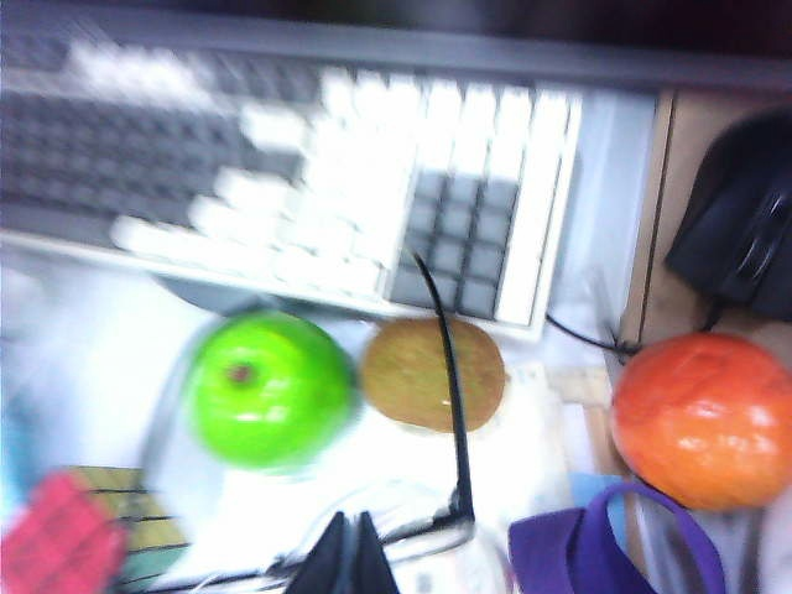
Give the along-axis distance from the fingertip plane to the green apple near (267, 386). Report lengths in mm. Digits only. 128
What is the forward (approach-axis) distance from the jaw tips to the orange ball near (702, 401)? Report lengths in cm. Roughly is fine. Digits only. 11
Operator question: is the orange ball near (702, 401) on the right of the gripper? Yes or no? Yes
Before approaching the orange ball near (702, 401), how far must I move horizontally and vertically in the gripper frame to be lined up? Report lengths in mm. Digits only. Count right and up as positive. 123, -68
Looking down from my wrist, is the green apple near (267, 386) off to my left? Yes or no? Yes
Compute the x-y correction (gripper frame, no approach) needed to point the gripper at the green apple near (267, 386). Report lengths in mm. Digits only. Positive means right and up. -54, -83
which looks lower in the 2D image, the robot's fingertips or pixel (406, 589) Pixel (406, 589)
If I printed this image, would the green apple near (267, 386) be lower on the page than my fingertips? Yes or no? No
